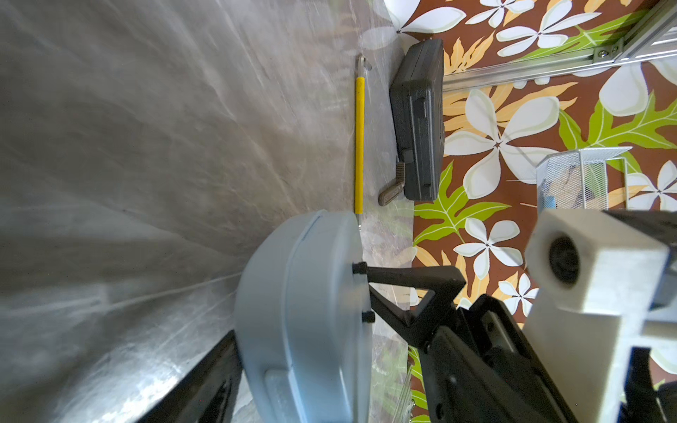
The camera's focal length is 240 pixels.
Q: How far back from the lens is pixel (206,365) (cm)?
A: 7.4 centimetres
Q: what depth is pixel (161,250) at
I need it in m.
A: 0.098 metres
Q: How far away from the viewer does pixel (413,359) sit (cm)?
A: 68.5 centimetres
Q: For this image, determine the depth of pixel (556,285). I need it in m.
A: 0.099 metres
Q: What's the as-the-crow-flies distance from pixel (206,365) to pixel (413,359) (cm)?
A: 75.5 centimetres
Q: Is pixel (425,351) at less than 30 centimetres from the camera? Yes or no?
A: yes
